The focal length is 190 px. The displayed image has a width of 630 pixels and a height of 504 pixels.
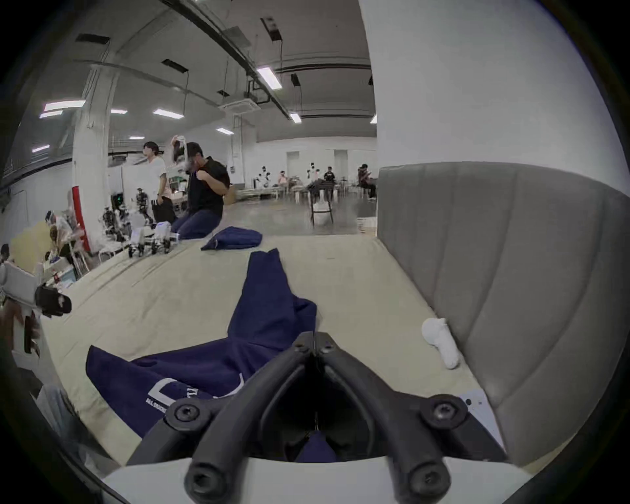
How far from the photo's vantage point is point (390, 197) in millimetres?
764

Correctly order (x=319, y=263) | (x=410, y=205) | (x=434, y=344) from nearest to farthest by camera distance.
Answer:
(x=434, y=344), (x=410, y=205), (x=319, y=263)

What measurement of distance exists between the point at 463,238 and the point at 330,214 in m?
2.971

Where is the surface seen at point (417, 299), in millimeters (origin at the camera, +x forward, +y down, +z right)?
(495, 140, 305)

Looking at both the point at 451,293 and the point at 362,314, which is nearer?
the point at 451,293

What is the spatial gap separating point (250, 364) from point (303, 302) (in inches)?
8.24

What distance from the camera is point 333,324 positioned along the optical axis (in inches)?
17.01

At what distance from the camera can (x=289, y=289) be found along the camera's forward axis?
21.03 inches

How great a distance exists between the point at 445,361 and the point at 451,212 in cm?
32.8

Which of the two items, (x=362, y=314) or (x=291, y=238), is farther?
(x=291, y=238)

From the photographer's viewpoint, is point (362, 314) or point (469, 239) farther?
point (362, 314)

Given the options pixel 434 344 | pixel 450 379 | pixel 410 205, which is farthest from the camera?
pixel 410 205

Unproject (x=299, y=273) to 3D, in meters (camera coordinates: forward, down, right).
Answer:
(0.675, 0.075, -0.056)

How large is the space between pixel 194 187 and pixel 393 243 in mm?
1602

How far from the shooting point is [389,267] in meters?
0.689

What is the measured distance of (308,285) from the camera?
592 mm

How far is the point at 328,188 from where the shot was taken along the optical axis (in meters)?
3.007

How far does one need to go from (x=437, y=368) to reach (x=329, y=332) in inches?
10.09

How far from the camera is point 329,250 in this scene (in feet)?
2.838

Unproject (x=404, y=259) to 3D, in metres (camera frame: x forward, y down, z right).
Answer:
(0.649, 0.027, 0.336)

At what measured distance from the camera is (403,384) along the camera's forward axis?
26.4cm

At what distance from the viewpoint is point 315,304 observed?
1.519 feet

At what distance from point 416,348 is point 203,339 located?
49.1 cm
